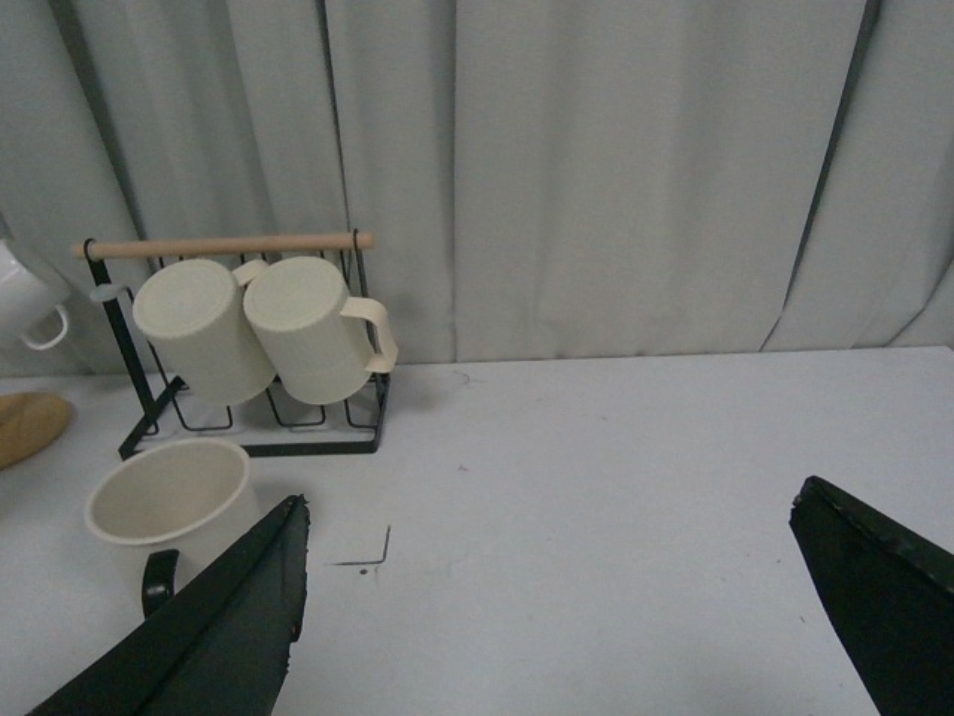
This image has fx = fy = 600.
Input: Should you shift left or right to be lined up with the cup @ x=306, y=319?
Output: Left.
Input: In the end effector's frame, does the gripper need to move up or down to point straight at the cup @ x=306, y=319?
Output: Down.
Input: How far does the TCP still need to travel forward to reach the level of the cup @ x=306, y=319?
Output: Approximately 303 millimetres.
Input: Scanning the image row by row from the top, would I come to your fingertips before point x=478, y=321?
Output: No.
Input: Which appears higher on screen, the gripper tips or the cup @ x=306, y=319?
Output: The cup @ x=306, y=319.
